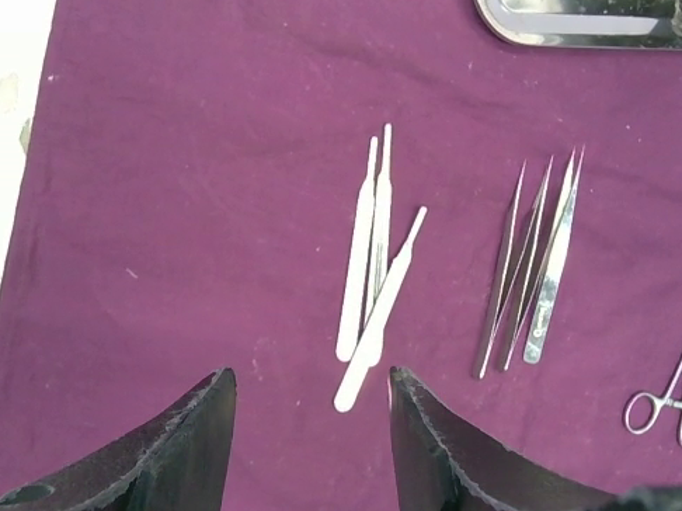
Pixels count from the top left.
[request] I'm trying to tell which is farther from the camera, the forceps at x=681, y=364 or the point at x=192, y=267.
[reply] the forceps at x=681, y=364
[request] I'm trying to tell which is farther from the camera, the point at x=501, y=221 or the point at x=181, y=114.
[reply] the point at x=501, y=221
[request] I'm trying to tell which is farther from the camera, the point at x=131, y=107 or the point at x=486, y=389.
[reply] the point at x=486, y=389
